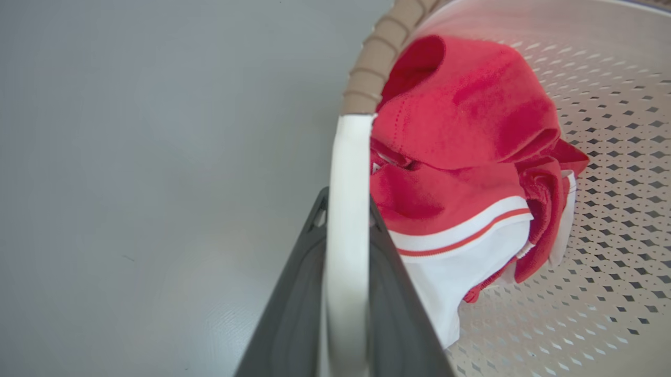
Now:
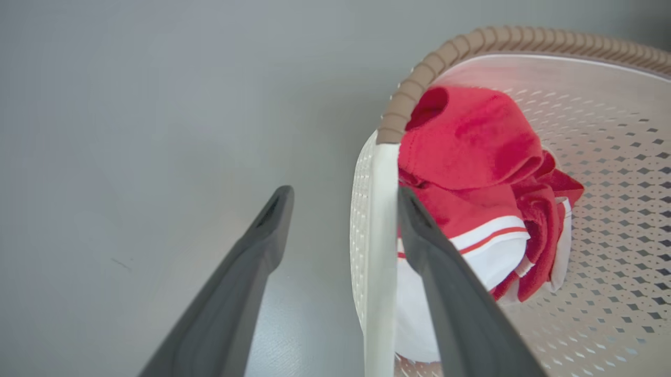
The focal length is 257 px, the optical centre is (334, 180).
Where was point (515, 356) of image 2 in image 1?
on the gripper
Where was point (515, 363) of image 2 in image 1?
on the gripper
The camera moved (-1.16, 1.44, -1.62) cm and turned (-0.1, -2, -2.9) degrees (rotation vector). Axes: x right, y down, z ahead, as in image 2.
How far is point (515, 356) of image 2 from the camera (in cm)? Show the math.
Match in image 1: it moves with the camera, so can't triangulate
Depth ~ 5.0 cm
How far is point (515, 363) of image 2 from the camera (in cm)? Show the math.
Match in image 1: it moves with the camera, so can't triangulate
Depth ~ 4.9 cm
